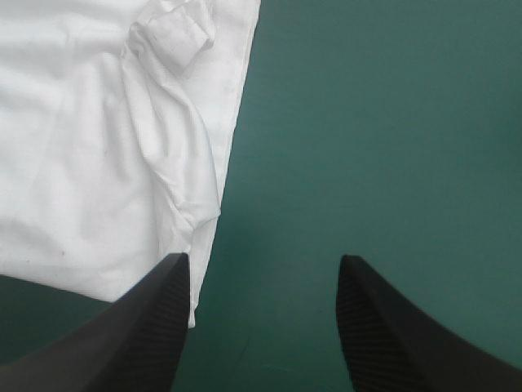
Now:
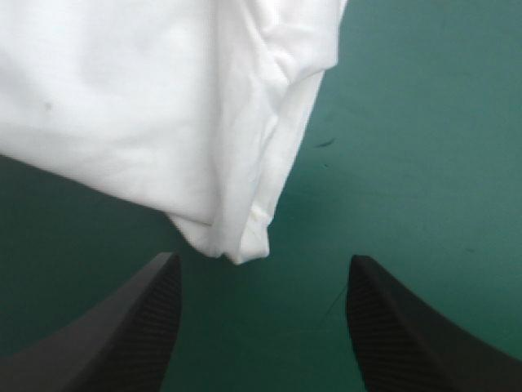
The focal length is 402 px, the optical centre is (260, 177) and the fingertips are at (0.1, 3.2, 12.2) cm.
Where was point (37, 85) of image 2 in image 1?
[57, 242]
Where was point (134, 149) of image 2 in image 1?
[112, 271]
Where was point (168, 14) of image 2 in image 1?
[127, 197]
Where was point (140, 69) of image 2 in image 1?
[113, 227]
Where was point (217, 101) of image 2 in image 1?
[156, 241]
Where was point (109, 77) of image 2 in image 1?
[96, 233]
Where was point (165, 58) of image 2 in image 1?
[127, 219]
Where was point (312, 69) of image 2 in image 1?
[205, 220]
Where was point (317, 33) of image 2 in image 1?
[204, 203]
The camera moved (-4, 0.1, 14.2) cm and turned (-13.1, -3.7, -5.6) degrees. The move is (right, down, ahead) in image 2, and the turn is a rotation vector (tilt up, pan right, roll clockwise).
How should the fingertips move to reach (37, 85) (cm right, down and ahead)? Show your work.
Same point in image 1: (57, 242)
Lens distortion: small
Without the rotation = (57, 242) rotated by (13.1, 3.7, 5.6) degrees = (89, 131)
Shift in x = 89 − 37 = 52 px
Pixels from centre = 89 − 260 = -171 px
Depth = (focal length × move right − pixels from centre × move ahead) / shift = (402 × (-4) − (-171) × 14.2) / 52 = (-1608 − (-2428.2)) / 52 = 820.2 / 52 = 15.8 cm
Right of the camera ≈ -8.6 cm
Down from the camera ≈ -3.6 cm
Offset = (right, down, depth) − fingertips = (-8.6, -3.6, 15.8) − (0.1, 3.2, 12.2) = (-8.7, -6.8, 3.6) cm
Between the fingers? no
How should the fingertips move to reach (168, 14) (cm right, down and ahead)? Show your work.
Same point in image 1: (127, 197)
Lens distortion: small
Without the rotation = (127, 197) rotated by (13.1, 3.7, 5.6) degrees = (156, 93)
Shift in y = 93 − 14 = 79 px
Pixels from centre = 93 − 177 = -84 px
Depth = (focal length × move down − pixels from centre × move ahead) / shift = (402 × 0.1 − (-84) × 14.2) / 79 = (40.2 − (-1192.8)) / 79 = 1233 / 79 = 15.6 cm
Right of the camera = (x − centre x) × depth / focal length = (168 − 260) × 15.6 / 402 = -3.6 cm
Down from the camera = (y − centre y) × depth / focal length = (14 − 177) × 15.6 / 402 = -6.3 cm
Offset = (right, down, depth) − fingertips = (-3.6, -6.3, 15.6) − (0.1, 3.2, 12.2) = (-3.7, -9.5, 3.4) cm
Between the fingers? no
